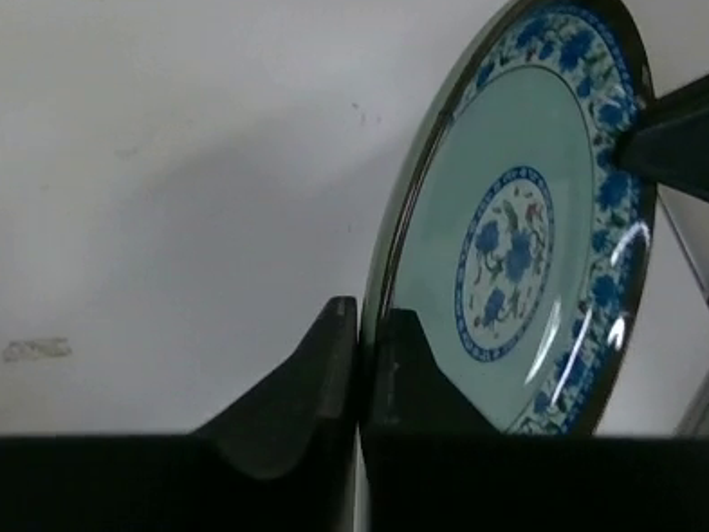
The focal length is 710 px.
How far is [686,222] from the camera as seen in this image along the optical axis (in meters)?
0.761

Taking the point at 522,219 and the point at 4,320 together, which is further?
the point at 4,320

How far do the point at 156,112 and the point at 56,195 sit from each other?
0.248 ft

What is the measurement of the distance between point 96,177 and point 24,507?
0.381 metres

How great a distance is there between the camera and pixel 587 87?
0.637 feet

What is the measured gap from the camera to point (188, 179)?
419 millimetres

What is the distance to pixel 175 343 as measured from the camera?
40.1 centimetres

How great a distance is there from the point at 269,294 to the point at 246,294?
0.051 ft

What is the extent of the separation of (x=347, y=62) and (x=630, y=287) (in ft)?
1.063

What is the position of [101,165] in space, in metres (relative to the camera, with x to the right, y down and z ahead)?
(-0.137, -0.055, 0.392)

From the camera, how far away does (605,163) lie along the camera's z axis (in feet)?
0.707

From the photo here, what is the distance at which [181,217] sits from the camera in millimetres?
413

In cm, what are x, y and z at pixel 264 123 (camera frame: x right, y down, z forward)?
(-5.7, -9.1, 45.4)

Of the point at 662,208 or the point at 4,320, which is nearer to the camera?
the point at 4,320

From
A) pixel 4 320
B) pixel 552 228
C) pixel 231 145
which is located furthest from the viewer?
pixel 231 145

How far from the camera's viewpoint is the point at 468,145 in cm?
16.4

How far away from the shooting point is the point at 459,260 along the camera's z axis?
0.172 meters

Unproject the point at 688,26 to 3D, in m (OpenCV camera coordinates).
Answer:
(0.325, -0.234, 0.659)

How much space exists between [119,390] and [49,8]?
0.687ft

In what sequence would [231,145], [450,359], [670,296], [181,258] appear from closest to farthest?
[450,359], [181,258], [231,145], [670,296]

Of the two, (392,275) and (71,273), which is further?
(71,273)

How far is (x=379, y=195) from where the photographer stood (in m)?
0.498

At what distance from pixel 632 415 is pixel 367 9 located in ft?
1.362
